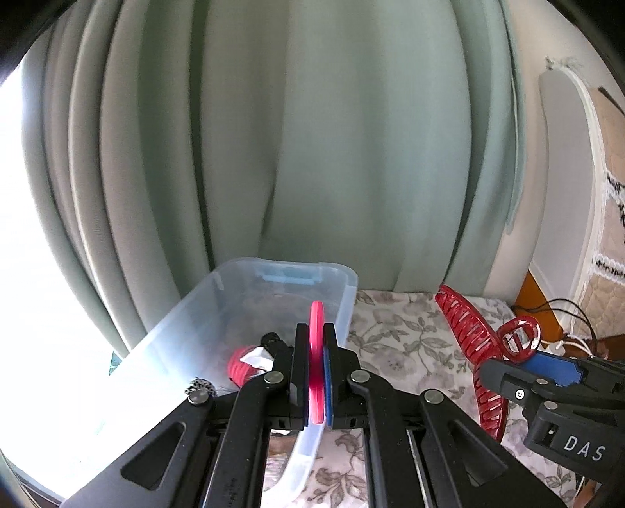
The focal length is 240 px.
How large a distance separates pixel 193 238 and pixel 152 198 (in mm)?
98

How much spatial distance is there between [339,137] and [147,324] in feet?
1.338

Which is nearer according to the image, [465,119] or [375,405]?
[375,405]

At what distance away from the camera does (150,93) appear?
20.2 cm

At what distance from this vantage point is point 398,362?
1.181 feet

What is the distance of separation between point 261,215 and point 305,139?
0.577 ft

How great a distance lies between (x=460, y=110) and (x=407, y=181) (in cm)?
16.7

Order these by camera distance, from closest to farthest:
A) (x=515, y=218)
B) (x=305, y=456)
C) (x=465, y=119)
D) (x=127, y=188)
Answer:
(x=305, y=456), (x=127, y=188), (x=465, y=119), (x=515, y=218)

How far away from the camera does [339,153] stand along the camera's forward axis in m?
0.366

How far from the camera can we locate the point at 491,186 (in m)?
0.324

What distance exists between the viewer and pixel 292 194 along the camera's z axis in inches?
16.83

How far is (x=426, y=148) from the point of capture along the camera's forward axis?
0.331 meters

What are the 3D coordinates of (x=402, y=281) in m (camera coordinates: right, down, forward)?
(0.194, 0.025, 0.493)

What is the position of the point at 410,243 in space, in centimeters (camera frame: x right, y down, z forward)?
(18.9, -5.0, 43.6)

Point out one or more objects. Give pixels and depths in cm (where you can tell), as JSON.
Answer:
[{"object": "clear plastic bin", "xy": [348, 297]}, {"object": "black clip", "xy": [272, 338], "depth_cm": 37.6}, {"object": "thin pink ring", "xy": [316, 344]}]

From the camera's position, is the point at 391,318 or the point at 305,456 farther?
the point at 391,318

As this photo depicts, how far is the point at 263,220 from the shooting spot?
47.9 centimetres

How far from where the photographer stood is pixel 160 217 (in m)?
0.296
